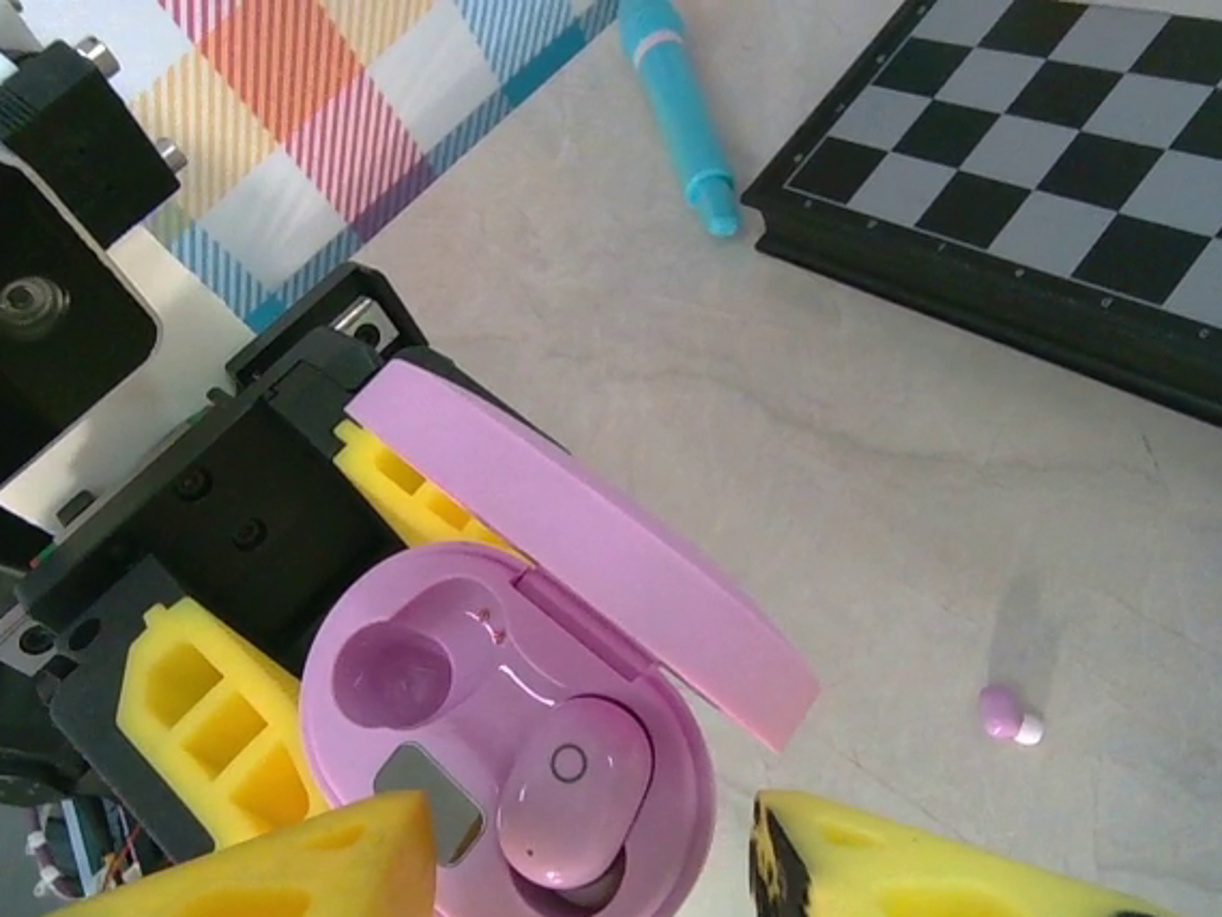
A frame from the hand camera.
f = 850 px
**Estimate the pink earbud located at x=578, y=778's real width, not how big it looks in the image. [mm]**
16

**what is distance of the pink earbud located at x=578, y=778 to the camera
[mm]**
94

